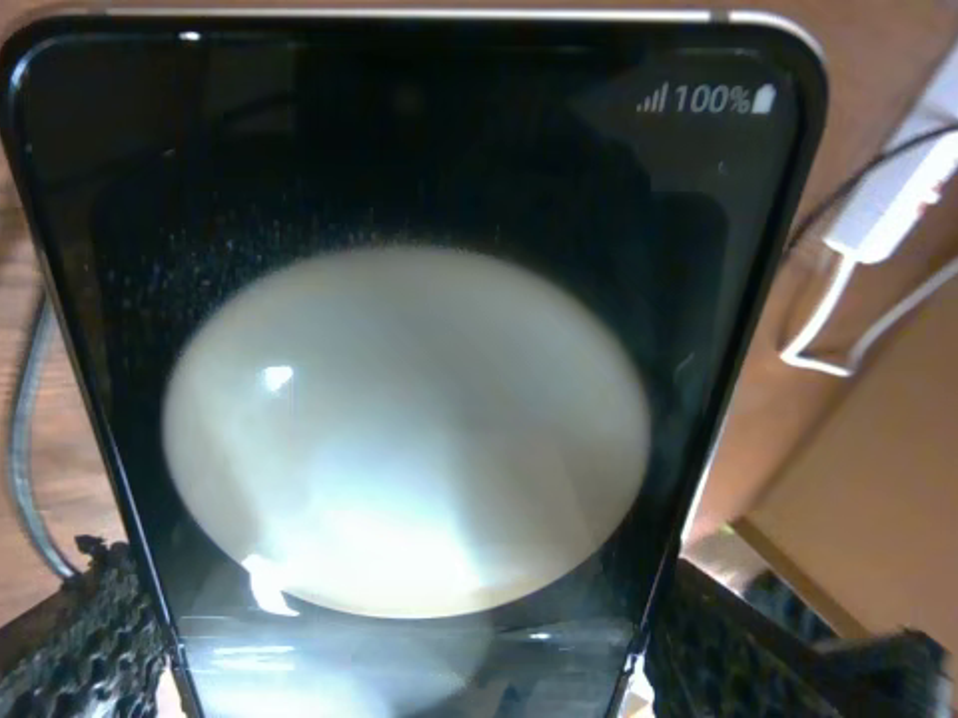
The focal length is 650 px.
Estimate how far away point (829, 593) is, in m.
0.817
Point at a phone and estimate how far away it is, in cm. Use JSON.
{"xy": [408, 222], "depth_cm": 6.3}
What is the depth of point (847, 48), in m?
0.293
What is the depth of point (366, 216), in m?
0.063
